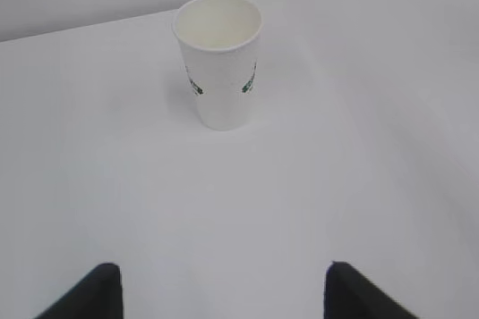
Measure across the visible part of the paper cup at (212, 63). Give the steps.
True size ≈ 7.1 cm
Edge pixels: (186, 72), (257, 50)
Size in the image = √((257 - 186)² + (72 - 50)²) = 74 px
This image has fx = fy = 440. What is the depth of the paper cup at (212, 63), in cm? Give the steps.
Distance = focal length · true size / size in the image = 440 · 7.1 / 74 = 42.2 cm
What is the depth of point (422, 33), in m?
0.56
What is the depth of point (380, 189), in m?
0.42
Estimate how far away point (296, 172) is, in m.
0.44
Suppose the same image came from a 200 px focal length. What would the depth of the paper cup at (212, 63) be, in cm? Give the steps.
Distance = focal length · true size / size in the image = 200 · 7.1 / 74 = 19.2 cm
